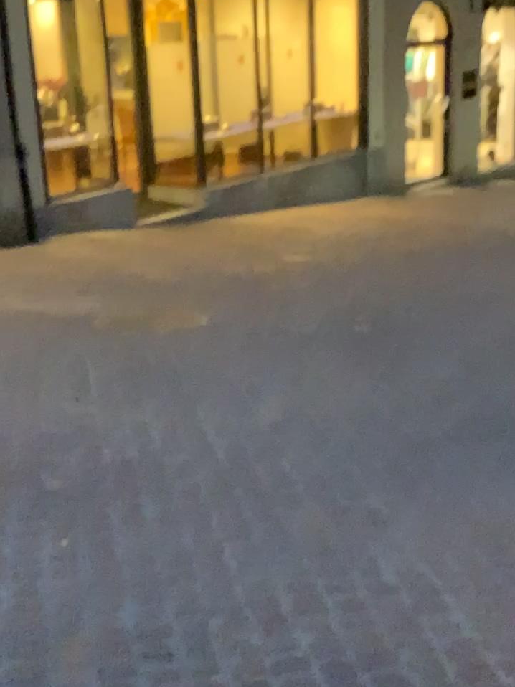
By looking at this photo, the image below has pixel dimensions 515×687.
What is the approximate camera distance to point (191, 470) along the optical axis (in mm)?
4052

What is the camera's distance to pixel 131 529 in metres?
3.54

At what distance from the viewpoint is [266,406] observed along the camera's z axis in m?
4.80

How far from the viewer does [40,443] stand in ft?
14.3

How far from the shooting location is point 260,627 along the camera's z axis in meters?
2.93

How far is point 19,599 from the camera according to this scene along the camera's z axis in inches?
122

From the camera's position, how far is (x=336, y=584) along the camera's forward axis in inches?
125
